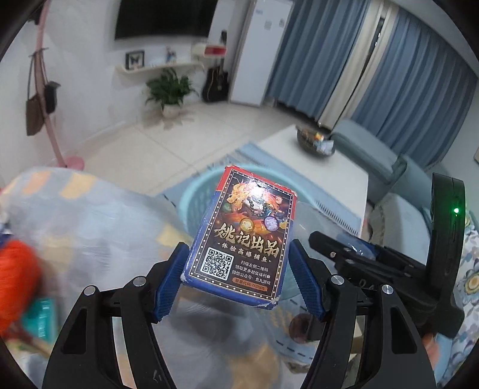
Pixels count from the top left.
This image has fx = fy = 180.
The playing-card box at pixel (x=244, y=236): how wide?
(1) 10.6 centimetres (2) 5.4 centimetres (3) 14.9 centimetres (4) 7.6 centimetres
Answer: (2)
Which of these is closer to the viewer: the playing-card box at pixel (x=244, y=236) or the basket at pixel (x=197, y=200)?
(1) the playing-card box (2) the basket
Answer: (1)
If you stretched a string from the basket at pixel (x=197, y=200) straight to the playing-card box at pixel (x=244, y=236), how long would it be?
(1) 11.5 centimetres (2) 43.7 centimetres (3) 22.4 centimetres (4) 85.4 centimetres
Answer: (3)
